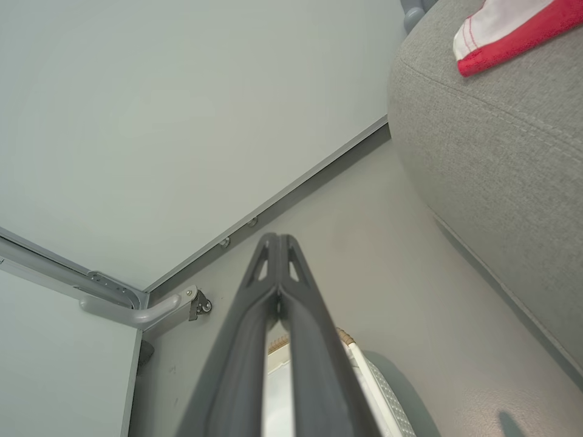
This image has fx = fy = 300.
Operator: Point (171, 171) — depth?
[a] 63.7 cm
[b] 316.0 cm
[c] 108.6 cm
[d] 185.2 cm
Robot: [a]
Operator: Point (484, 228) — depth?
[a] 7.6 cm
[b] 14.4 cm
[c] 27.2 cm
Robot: [c]
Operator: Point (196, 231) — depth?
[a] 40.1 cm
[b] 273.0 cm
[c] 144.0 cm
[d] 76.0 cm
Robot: [d]
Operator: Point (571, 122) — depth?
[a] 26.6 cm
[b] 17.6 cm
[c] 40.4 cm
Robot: [b]
